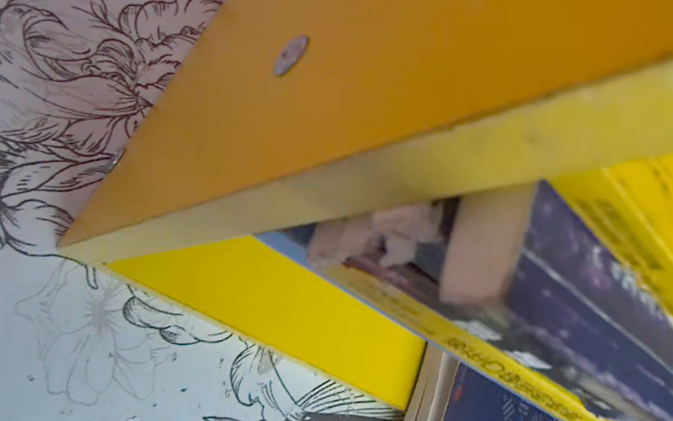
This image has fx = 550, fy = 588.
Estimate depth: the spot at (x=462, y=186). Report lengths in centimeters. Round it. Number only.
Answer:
7
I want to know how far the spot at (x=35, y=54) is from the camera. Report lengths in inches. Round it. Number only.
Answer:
9
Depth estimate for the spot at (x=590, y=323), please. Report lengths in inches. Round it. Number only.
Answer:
3
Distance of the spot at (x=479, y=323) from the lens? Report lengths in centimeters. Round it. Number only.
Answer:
8
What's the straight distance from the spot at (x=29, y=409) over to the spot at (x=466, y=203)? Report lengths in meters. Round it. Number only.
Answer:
0.20
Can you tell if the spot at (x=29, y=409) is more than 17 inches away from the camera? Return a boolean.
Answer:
false
